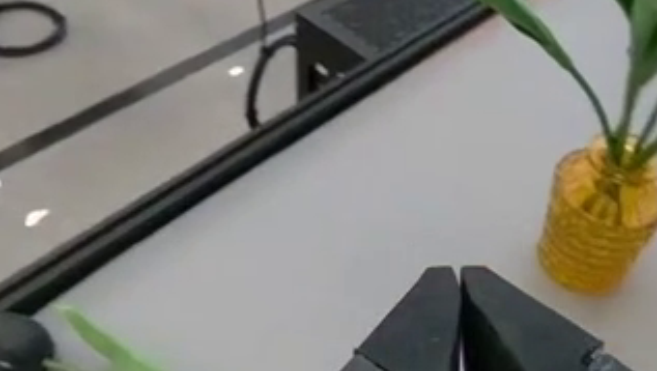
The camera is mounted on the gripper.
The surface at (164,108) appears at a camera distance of 76.9 inches.
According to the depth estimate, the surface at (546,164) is 20.7 inches from the camera.
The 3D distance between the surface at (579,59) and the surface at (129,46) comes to 70.4 inches.
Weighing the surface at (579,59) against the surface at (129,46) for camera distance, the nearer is the surface at (579,59).
